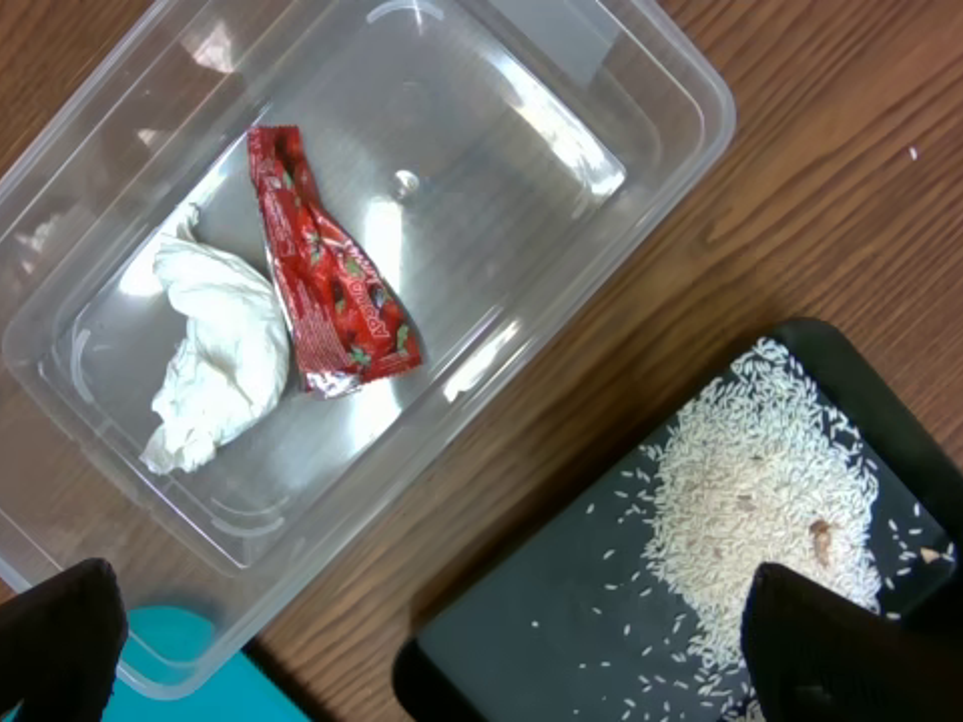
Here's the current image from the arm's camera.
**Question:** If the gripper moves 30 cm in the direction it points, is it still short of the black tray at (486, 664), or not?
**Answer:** No

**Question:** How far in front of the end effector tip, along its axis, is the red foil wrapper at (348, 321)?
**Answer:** 22.1 cm

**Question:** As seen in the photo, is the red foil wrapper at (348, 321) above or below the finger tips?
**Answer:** Above

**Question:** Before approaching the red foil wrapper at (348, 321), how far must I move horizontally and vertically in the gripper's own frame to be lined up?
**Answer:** 4.1 cm to the left, 4.3 cm down

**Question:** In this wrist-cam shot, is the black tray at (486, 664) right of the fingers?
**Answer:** Yes

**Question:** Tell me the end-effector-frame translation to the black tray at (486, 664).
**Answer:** 3.0 cm to the right, 22.8 cm down, 18.1 cm forward

